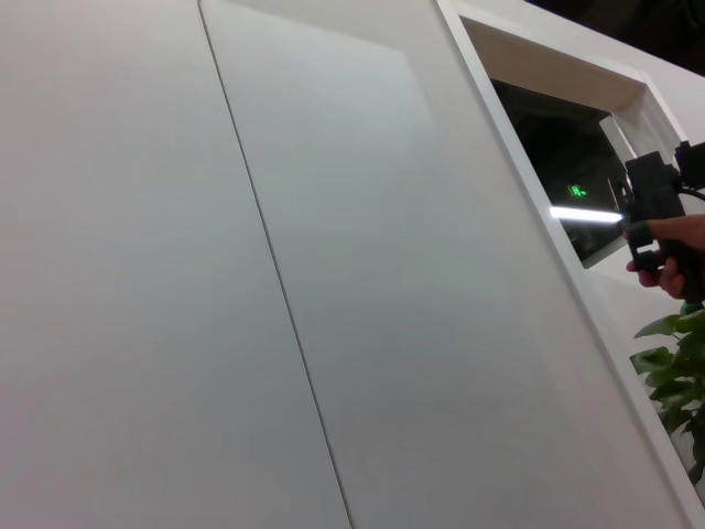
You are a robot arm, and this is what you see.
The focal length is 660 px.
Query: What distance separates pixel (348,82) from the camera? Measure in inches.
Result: 42.7 inches
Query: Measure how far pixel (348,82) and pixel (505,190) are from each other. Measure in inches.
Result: 14.4 inches
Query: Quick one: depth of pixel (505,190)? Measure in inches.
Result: 49.0 inches
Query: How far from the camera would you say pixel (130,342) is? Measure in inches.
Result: 26.2 inches
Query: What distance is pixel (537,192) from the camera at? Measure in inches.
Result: 51.2 inches
